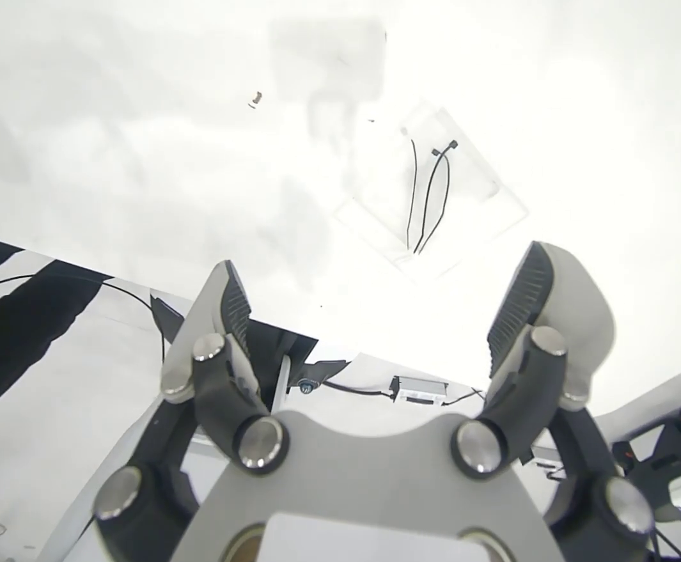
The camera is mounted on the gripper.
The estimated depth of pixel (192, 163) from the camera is 8.4 inches.
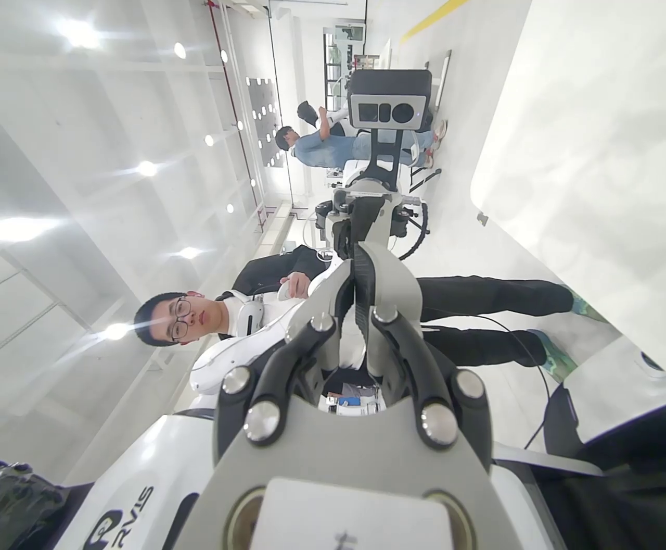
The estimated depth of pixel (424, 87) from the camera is 7.9 inches.
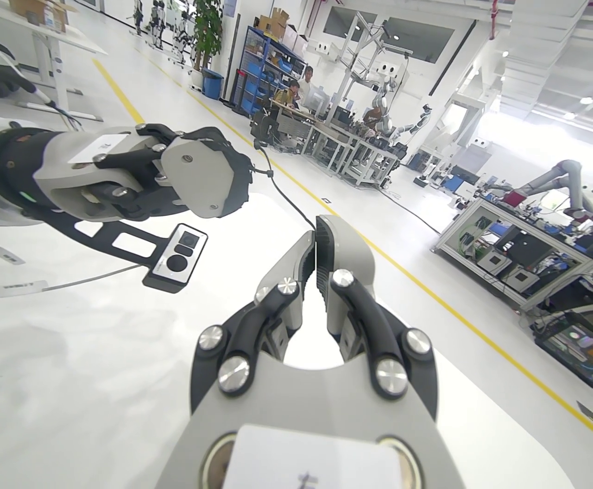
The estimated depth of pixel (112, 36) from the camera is 162.8 inches.
